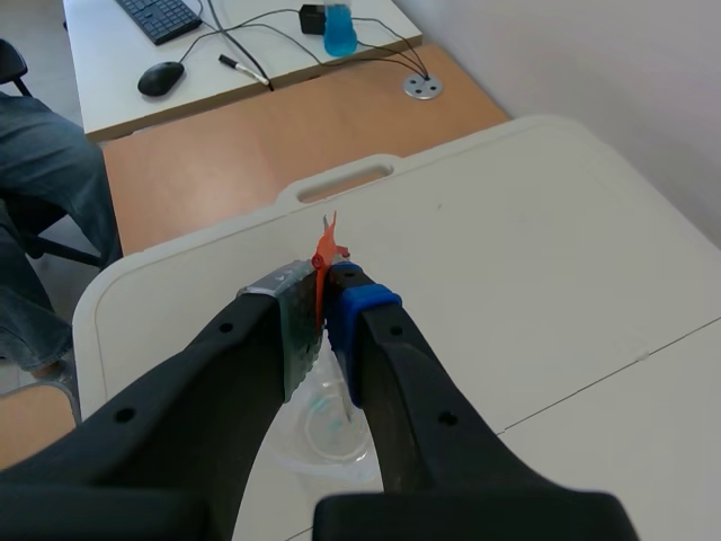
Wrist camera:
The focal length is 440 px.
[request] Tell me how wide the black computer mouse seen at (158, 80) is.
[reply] Somewhere near 57 millimeters.
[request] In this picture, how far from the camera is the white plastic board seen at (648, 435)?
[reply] About 313 millimeters from the camera.
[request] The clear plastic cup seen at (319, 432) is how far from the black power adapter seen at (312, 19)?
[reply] Straight line: 856 millimeters.
